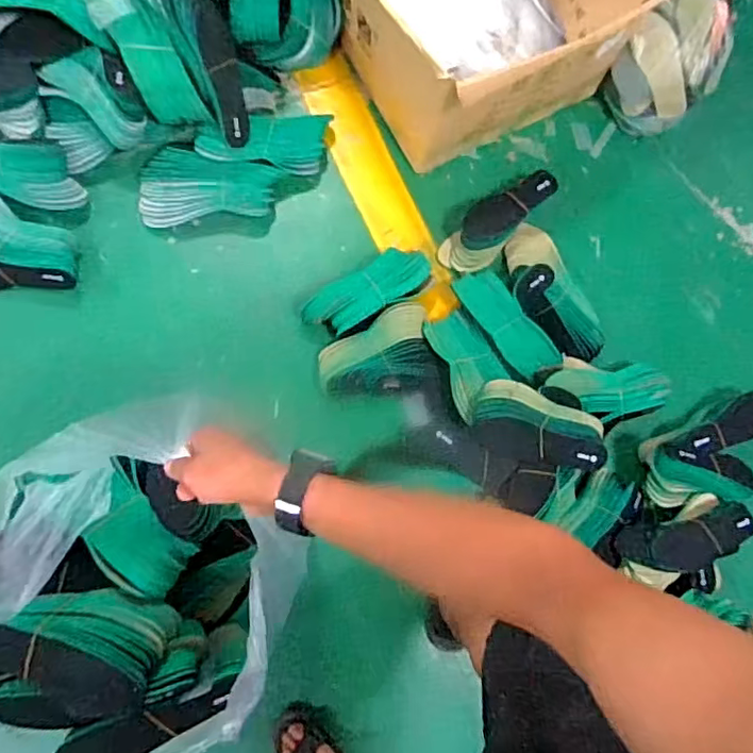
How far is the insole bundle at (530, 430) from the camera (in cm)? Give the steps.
Edges: (472, 407), (607, 454)
Real size ~ 28.9 cm
Size in pixels = sqrt((607 - 472)**2 + (454 - 407)**2) = 143 px
Focal length ~ 610 px
Depth = focal length * real size / size in pixels = 610 * 28.9 / 143 = 123.3 cm
